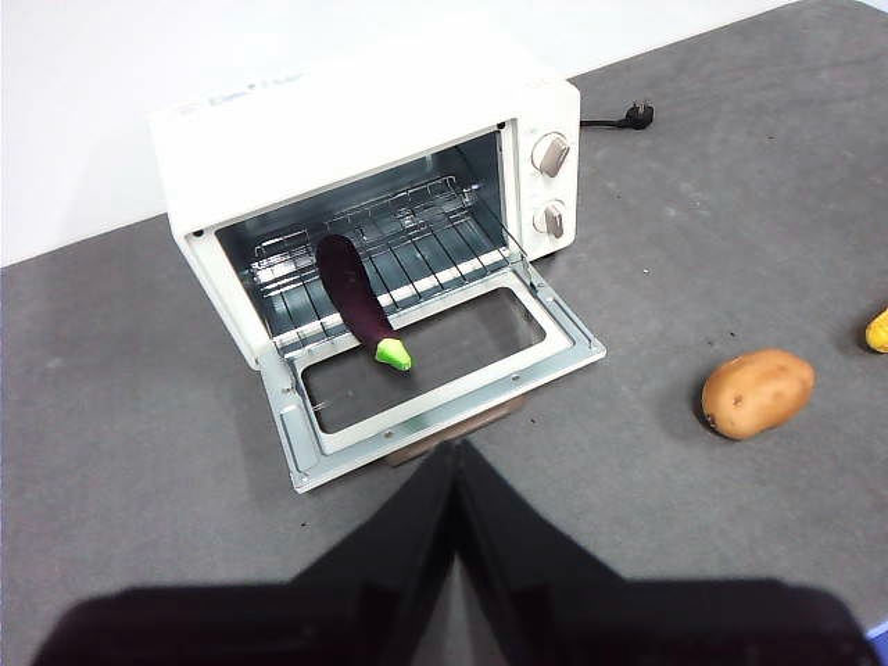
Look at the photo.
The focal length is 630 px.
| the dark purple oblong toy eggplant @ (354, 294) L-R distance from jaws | left by 8.8 centimeters |
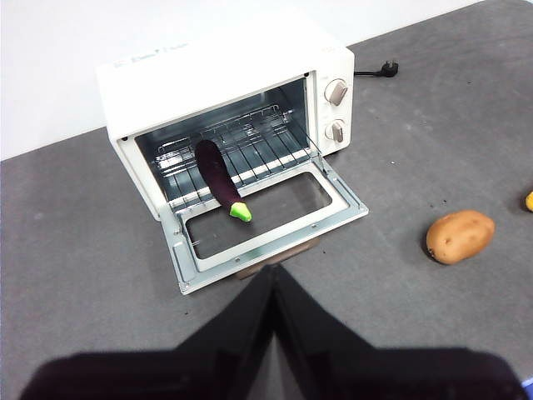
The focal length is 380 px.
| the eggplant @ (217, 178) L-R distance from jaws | left by 8.0 centimeters |
